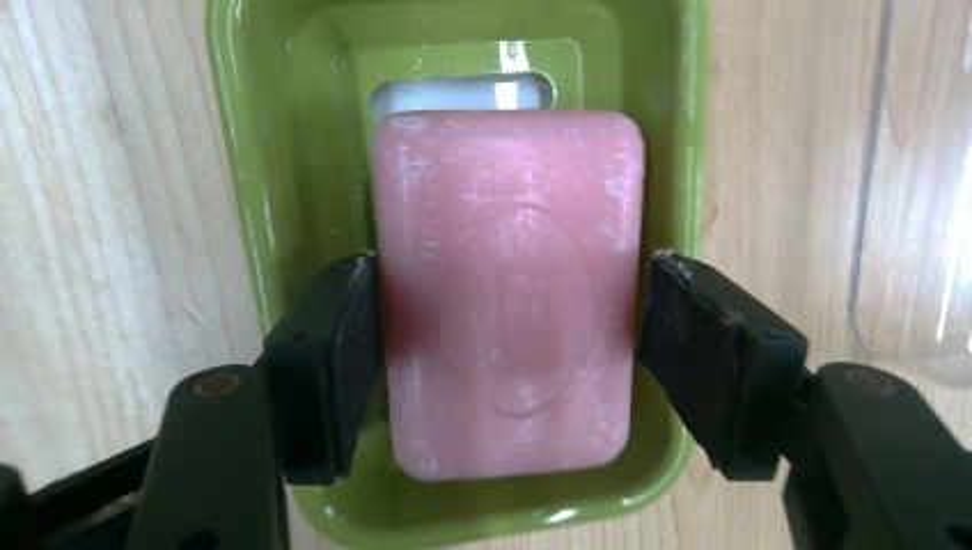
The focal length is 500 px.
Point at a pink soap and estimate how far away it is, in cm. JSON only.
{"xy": [507, 186], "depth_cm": 7.9}
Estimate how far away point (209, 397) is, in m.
0.06
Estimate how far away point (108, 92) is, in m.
0.12
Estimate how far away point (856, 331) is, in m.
0.16
